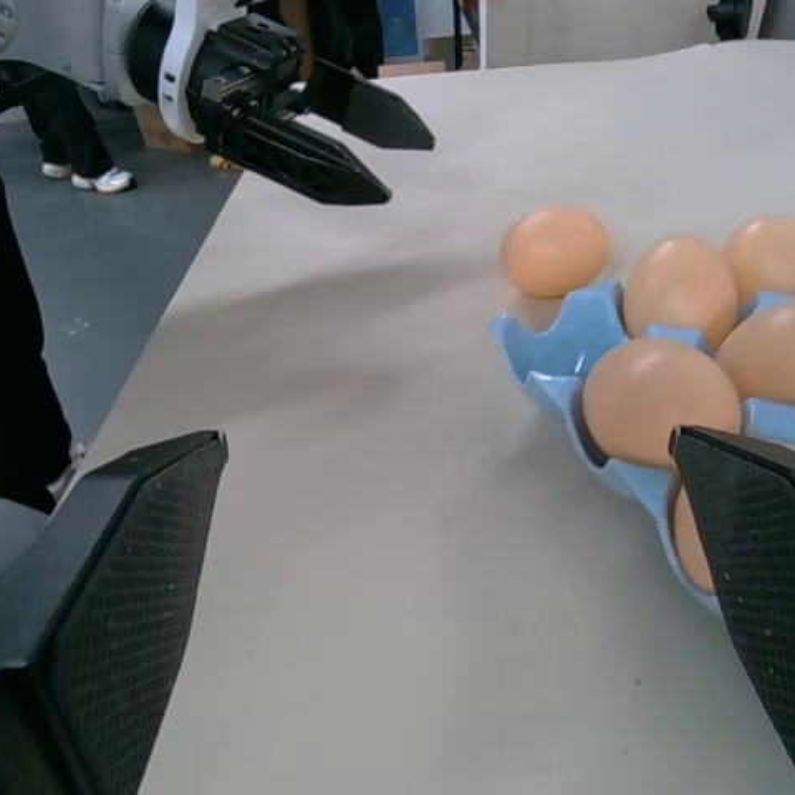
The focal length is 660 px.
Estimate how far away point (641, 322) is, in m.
0.238
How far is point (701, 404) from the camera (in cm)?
18.1
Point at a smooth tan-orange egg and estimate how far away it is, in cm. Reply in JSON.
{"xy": [648, 388], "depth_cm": 18.6}
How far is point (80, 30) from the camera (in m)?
0.274
